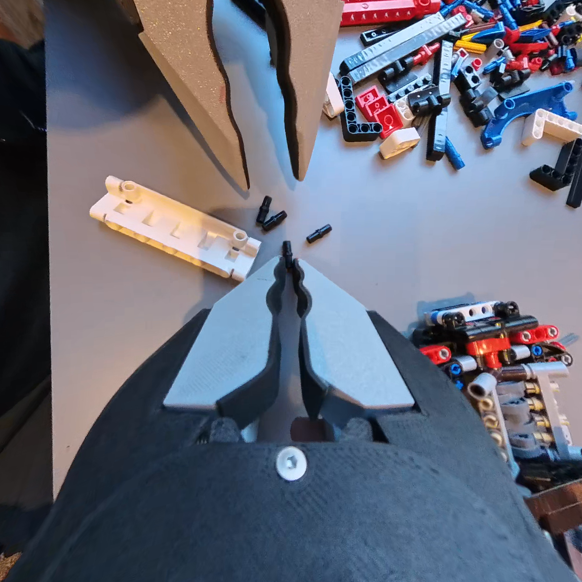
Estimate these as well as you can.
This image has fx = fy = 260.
between the spot at pixel (x=100, y=19) and the spot at pixel (x=29, y=494) which is further from camera
Reply in plain English.
=> The spot at pixel (x=29, y=494) is the more distant one.
Could you tell me how far apart the spot at pixel (x=29, y=494) and the spot at pixel (x=100, y=19) really are (centimetres)? Reply in plain English.
=> About 33.8 cm, straight-line.
What is the depth value of the spot at pixel (x=477, y=199) (centimetres)? Reply in plain English.
=> Approximately 17.3 cm.
Let me know whether the spot at pixel (x=147, y=58) is farther from the camera than 29 cm. Return a boolean.
=> false
What depth would a depth sensor at the camera report for the spot at pixel (x=418, y=161) (centimetres)? Reply in plain English.
=> Estimated at 17.1 cm.
Tell me the distance from the viewpoint to the spot at pixel (x=425, y=315). Give it in centimetres. Reply in plain English.
=> Estimated at 15.3 cm.
